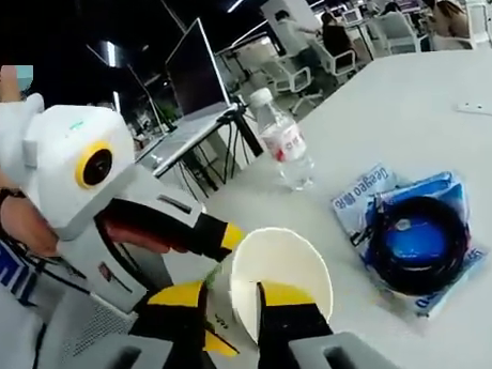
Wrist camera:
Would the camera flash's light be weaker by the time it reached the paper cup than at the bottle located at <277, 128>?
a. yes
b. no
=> b
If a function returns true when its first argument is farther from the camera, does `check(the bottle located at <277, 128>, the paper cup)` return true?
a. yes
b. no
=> a
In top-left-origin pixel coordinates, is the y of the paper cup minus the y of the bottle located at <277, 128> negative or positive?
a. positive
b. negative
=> a
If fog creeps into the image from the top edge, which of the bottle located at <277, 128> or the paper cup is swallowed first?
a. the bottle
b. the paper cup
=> a
